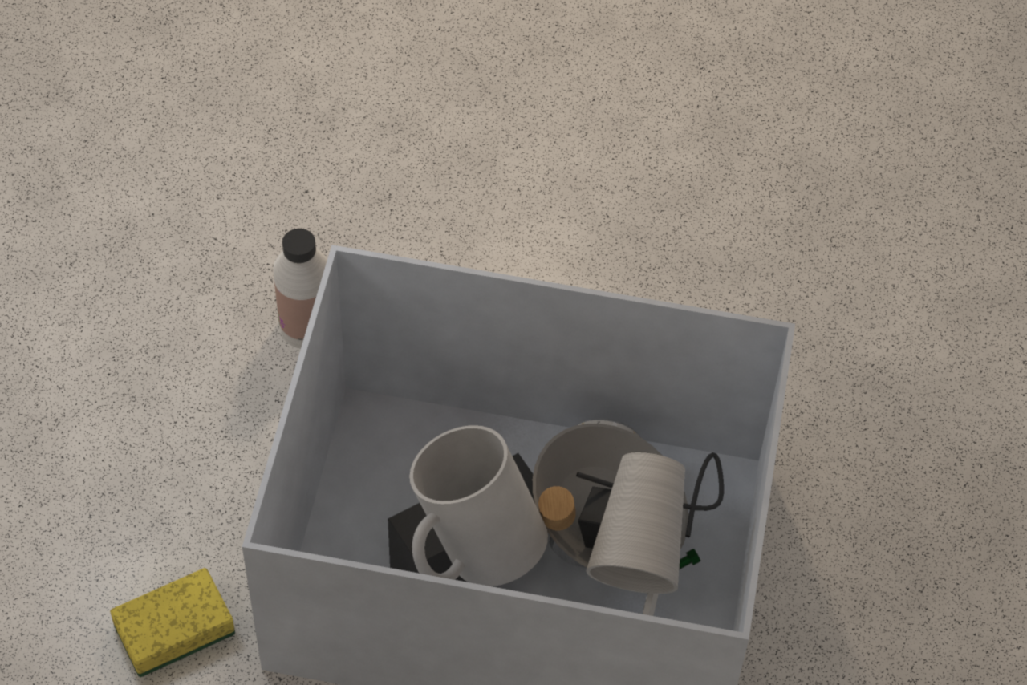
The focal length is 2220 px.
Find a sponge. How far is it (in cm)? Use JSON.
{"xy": [172, 622], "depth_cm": 191.4}
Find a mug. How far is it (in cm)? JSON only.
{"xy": [480, 521], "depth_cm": 178.6}
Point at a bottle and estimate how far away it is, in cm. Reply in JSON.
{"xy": [297, 283], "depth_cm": 202.6}
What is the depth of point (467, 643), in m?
1.804
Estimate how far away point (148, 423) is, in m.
2.059
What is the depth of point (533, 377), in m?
2.006
